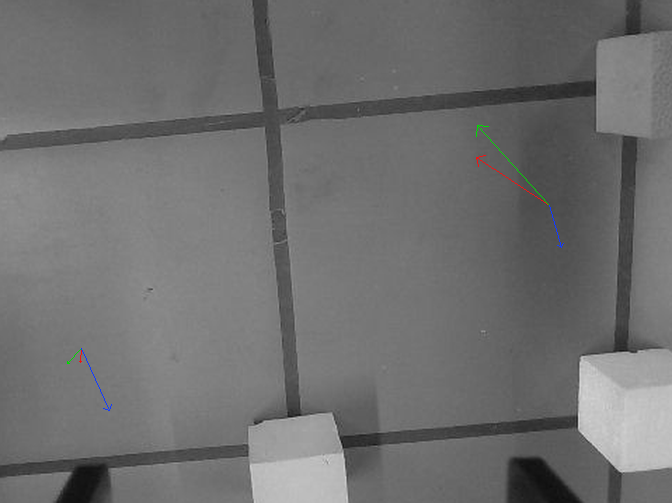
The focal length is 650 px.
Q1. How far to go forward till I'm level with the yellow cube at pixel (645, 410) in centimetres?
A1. 24.6cm

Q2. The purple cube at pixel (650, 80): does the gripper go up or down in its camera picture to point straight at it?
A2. up

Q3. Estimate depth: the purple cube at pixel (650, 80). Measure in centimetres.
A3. 36.9cm

